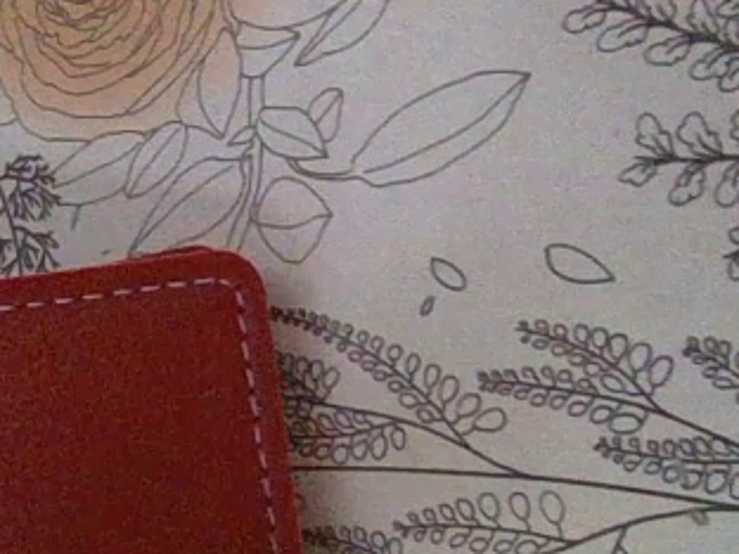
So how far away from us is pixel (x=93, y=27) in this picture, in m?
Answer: Approx. 0.115 meters.
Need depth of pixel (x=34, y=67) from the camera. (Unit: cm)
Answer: Approx. 11.7 centimeters.
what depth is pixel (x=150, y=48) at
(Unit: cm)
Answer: Approx. 11.2 centimeters.
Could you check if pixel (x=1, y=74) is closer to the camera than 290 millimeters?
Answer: Yes.
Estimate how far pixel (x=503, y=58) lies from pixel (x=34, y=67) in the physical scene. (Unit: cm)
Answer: Approx. 6.0 centimeters.
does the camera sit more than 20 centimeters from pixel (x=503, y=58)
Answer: No.
